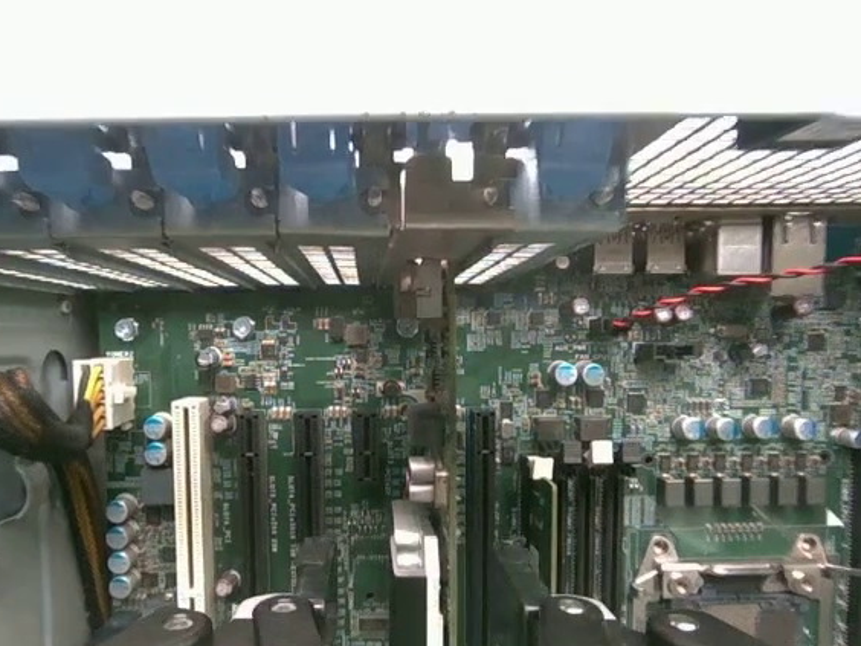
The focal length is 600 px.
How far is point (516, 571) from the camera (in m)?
0.13
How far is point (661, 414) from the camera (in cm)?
21.8
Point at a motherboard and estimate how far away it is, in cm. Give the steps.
Pixel: (644, 461)
Endpoints: (114, 506), (849, 464)
Size in the image = √((849 − 114)² + (506 − 464)²) = 736 px
True size ≈ 26.8 cm
Depth = focal length × true size / size in the image = 600 × 26.8 / 736 = 21.8 cm
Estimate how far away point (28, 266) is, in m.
0.14
